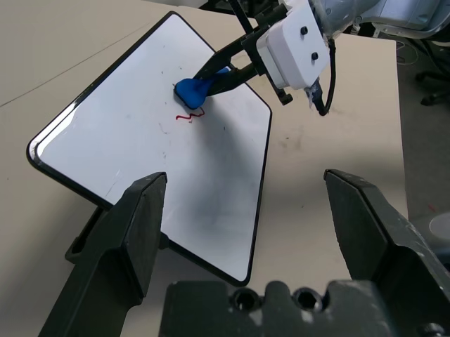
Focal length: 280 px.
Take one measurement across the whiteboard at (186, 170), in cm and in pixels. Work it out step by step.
True span ≈ 19.7 cm
Edges: (100, 82), (253, 239)
Apparent span = √((253 − 100)² + (239 − 82)²) = 219 px
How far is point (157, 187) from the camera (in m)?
0.112
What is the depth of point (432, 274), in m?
0.066
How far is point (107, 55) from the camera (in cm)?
54.0
